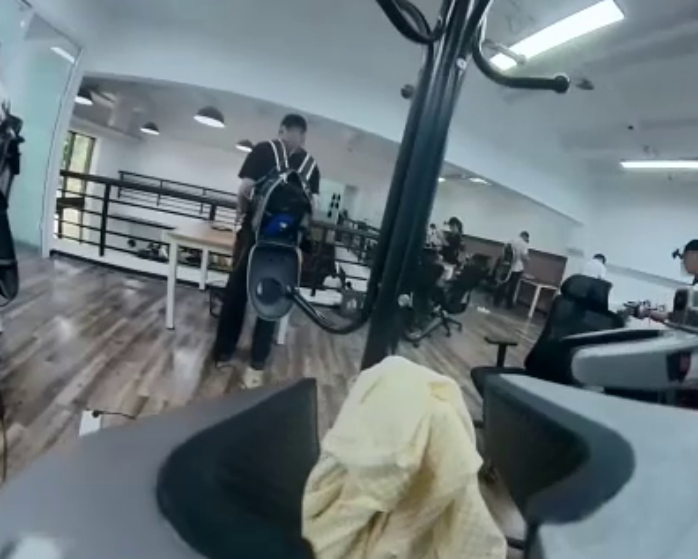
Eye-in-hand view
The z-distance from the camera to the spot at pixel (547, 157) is 3.3 meters.
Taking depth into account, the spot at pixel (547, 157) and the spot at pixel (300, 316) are 4.5 meters apart.
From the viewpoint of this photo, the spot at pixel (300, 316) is 2.8 meters away.
